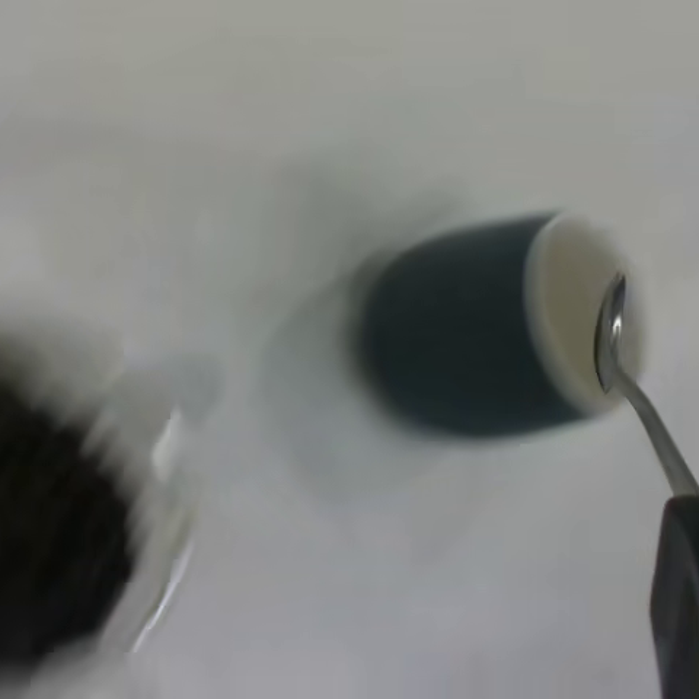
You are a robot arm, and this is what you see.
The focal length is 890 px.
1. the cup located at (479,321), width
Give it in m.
About 0.117 m across.
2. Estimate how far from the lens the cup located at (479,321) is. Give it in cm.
About 32.7 cm.
